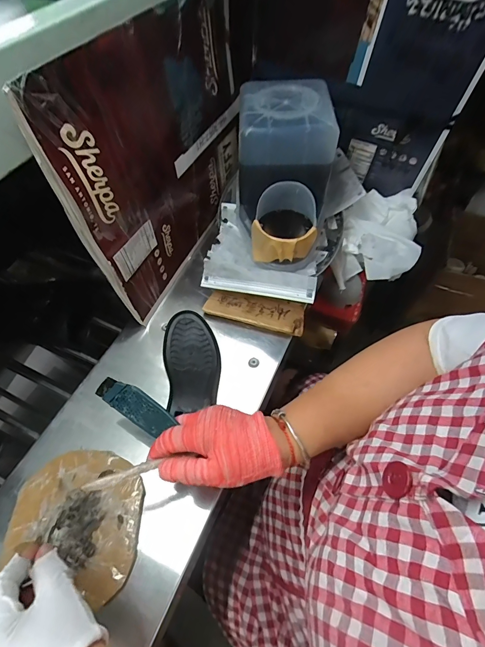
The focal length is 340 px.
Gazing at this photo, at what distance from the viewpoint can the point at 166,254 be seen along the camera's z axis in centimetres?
53.3

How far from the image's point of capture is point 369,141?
58.8cm

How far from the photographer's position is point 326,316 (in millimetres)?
815

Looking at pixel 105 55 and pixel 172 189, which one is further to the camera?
pixel 172 189

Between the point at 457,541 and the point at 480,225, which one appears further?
the point at 480,225

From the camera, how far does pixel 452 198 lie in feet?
4.254

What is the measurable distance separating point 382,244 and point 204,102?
14.07 inches

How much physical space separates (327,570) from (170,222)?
46.1 centimetres

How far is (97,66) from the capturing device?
33.0cm

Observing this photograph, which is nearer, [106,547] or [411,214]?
[106,547]

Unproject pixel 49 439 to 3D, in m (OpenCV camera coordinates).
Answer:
(-0.253, 0.153, 0.438)

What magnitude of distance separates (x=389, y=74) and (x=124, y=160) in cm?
43.1

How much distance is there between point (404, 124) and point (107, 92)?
1.529ft

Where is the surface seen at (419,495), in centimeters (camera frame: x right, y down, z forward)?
(10.9, 10.6, 21.2)

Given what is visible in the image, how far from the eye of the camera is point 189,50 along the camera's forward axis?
0.438 m

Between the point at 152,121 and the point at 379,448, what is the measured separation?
1.421 ft

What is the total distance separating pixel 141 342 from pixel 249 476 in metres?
0.286

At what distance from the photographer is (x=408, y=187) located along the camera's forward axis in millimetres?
619

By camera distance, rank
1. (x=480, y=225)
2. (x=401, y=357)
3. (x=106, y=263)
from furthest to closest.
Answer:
(x=480, y=225), (x=106, y=263), (x=401, y=357)

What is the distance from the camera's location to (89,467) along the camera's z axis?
40.3 cm

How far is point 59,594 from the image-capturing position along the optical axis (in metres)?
0.261

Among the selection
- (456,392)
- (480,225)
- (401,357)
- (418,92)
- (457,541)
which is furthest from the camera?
(480,225)

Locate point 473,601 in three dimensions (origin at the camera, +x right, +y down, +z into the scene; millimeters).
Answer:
(111, 133, 166)
